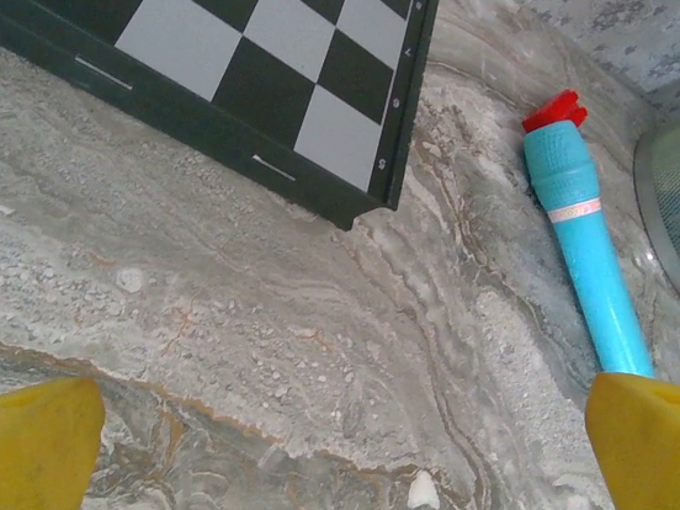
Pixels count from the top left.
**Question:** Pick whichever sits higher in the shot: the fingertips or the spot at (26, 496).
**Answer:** the fingertips

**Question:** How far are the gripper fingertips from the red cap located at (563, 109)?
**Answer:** 37.7 centimetres

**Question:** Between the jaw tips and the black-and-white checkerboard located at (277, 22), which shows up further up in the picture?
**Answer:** the black-and-white checkerboard located at (277, 22)

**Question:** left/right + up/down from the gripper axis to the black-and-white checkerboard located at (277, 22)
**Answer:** 3.0 centimetres left / 5.8 centimetres up

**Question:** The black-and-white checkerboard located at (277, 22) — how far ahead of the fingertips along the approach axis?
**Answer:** 17.3 centimetres

